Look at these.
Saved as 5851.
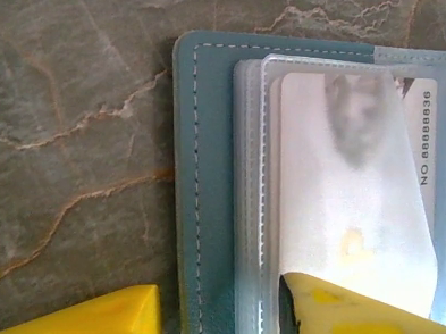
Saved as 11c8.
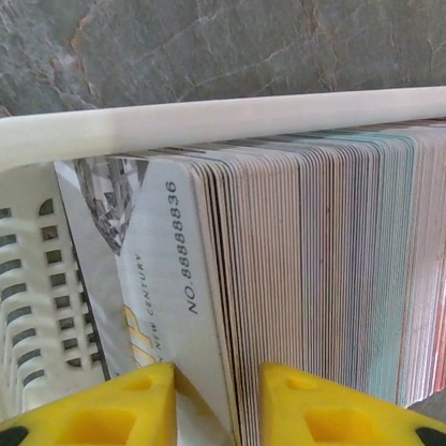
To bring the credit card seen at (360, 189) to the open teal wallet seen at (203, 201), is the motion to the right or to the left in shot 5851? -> left
